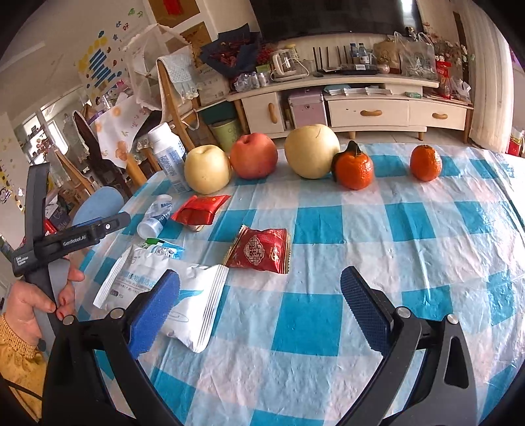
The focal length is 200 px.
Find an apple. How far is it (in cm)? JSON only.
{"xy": [254, 154], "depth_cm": 28.9}
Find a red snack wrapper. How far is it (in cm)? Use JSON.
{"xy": [261, 250], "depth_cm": 18.9}
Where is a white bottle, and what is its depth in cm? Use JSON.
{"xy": [168, 148], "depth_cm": 30.2}
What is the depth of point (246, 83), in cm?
107.8
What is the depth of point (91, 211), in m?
0.562
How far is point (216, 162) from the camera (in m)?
0.296
